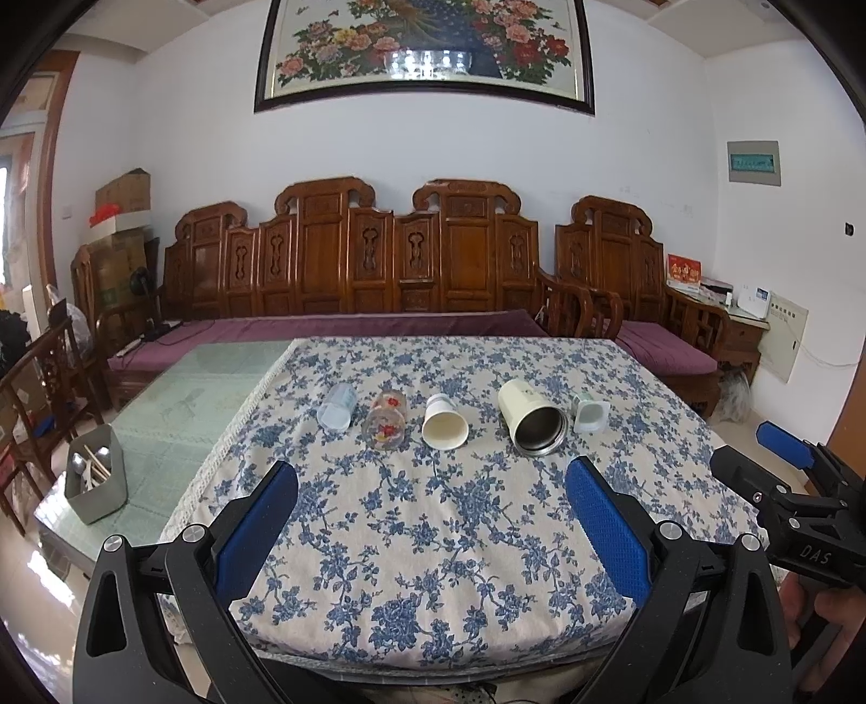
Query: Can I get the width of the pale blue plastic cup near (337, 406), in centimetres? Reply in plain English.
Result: Width-wise, the pale blue plastic cup near (337, 406) comes in at 5.6cm.
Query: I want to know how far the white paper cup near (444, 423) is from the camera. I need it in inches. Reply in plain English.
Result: Relative to the camera, the white paper cup near (444, 423) sits at a depth of 19.8in.
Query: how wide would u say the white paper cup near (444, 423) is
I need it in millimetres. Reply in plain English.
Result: The physical width of the white paper cup near (444, 423) comes out to 71mm.
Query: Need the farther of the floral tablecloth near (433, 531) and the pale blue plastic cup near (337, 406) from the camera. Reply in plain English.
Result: Of the floral tablecloth near (433, 531) and the pale blue plastic cup near (337, 406), the more remote from the camera is the pale blue plastic cup.
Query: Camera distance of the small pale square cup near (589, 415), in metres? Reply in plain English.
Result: The camera is separated from the small pale square cup near (589, 415) by 0.538m.
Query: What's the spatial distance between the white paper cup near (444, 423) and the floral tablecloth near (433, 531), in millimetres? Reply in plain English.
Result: A straight line from the white paper cup near (444, 423) to the floral tablecloth near (433, 531) would be 176mm long.
